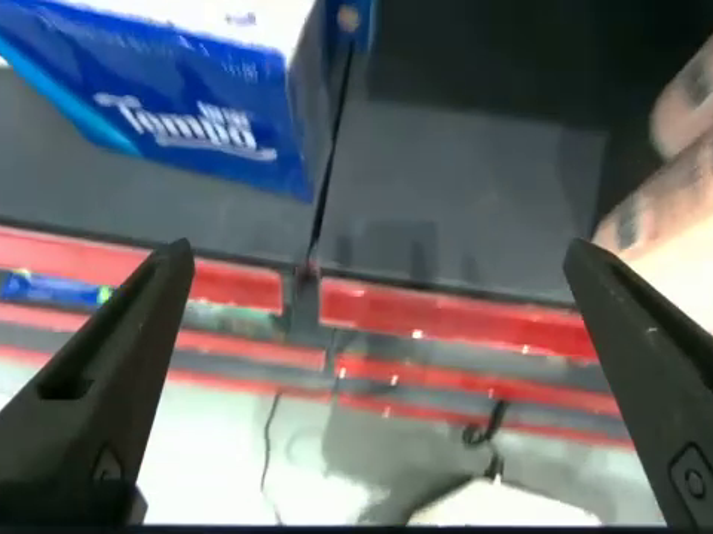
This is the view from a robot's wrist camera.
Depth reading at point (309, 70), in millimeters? around 223 mm
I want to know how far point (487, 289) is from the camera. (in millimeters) around 310 mm
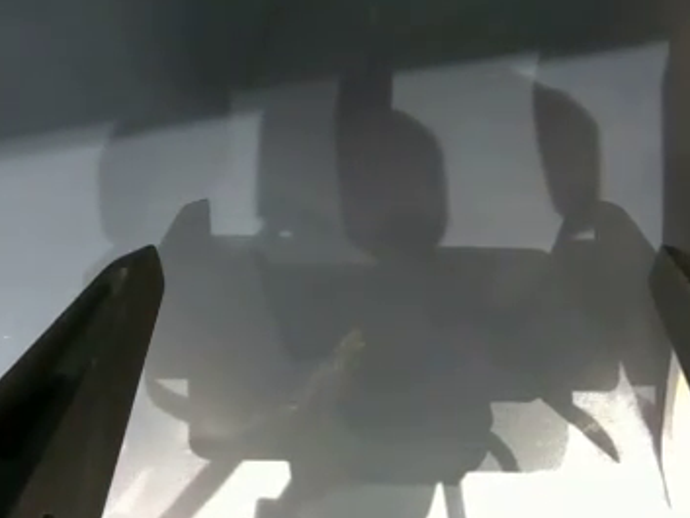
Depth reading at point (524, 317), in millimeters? around 179 mm
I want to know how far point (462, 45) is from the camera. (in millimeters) around 187 mm
